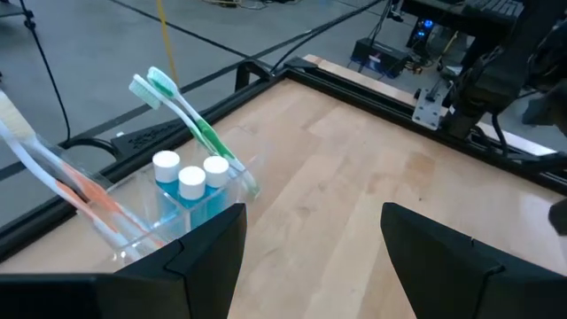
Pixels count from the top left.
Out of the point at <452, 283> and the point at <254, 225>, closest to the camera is the point at <452, 283>.
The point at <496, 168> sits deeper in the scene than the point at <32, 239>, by 9.8 in.
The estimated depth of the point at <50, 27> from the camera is 94.8 in.
